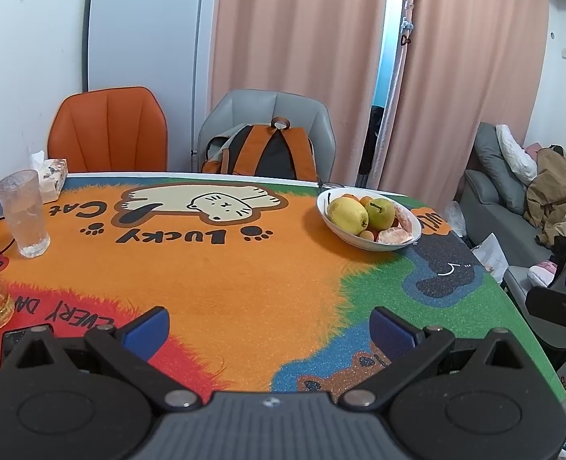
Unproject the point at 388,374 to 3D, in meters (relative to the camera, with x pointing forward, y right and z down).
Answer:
(0.068, 0.027, 0.037)

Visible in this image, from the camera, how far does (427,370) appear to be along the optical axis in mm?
72

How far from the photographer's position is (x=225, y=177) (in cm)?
69.8

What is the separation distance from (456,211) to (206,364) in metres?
2.203

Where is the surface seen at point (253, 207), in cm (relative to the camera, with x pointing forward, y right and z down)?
(59.0, -5.8, -4.4)

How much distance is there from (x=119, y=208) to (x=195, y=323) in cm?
32.4

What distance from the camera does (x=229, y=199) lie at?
1.982 ft

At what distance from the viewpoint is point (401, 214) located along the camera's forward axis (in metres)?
0.530

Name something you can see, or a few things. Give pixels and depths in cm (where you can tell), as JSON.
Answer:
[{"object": "colourful cat mat", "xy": [212, 274], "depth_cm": 41.1}, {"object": "backpack", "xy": [269, 152], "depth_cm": 93.5}, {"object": "glass", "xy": [26, 213]}, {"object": "white bowl", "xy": [326, 215], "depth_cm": 53.5}, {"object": "tissue box", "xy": [52, 174], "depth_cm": 50.6}, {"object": "green pear", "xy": [380, 213], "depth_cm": 50.5}]

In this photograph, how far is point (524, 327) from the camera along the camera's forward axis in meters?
0.379

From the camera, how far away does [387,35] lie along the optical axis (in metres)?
1.515

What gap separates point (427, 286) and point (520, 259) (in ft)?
4.956

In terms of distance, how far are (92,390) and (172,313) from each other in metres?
0.308

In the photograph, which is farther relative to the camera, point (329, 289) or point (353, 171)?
point (353, 171)

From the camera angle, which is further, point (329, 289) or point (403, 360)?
point (329, 289)

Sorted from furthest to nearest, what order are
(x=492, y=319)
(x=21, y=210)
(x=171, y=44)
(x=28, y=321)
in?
(x=171, y=44) → (x=492, y=319) → (x=21, y=210) → (x=28, y=321)

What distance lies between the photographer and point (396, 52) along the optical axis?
4.932 feet

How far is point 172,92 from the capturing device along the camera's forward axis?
43.12 inches
